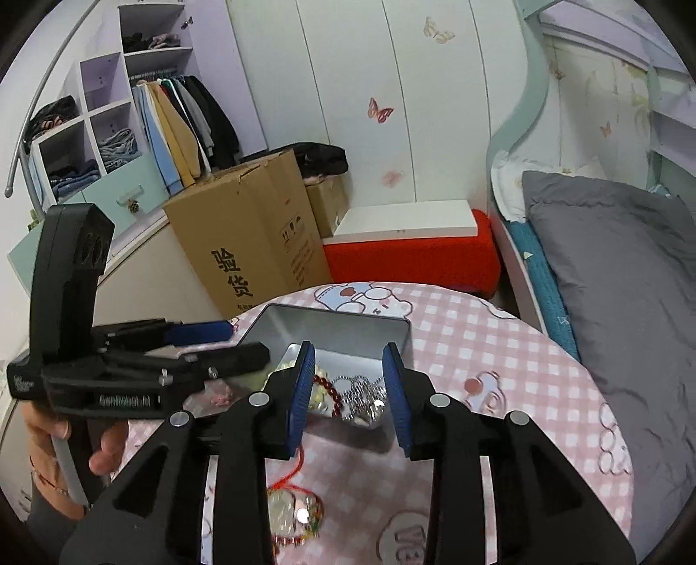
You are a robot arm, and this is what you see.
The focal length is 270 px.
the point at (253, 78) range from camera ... 1037 millimetres.
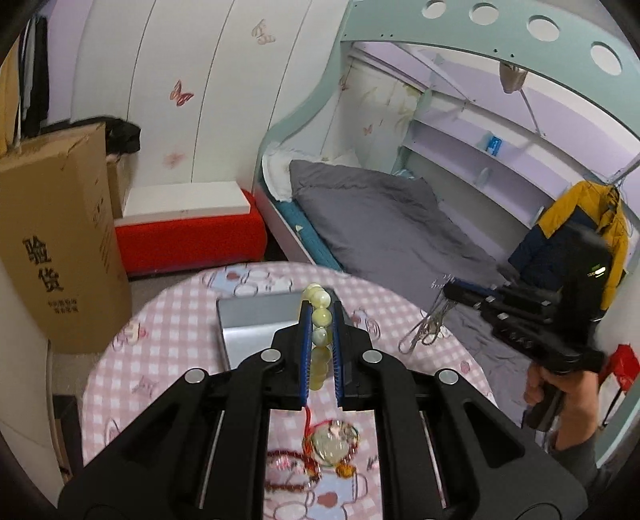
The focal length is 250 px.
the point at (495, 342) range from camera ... 686 millimetres.
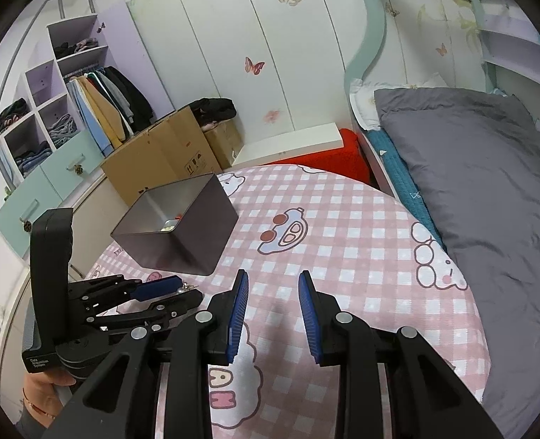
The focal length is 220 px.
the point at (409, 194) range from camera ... 570 millimetres.
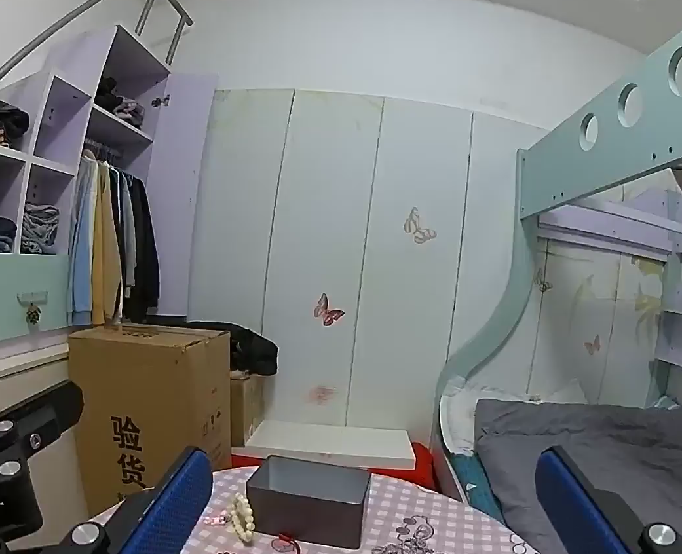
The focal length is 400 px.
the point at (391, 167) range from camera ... 1679 millimetres.
